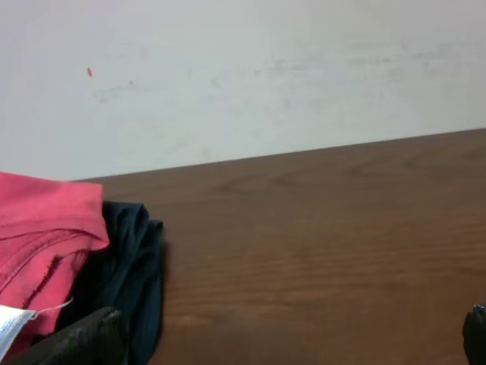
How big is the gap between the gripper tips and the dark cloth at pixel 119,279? 25.4 centimetres
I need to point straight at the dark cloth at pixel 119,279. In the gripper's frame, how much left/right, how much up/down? left 14.9 centimetres; down 12.1 centimetres
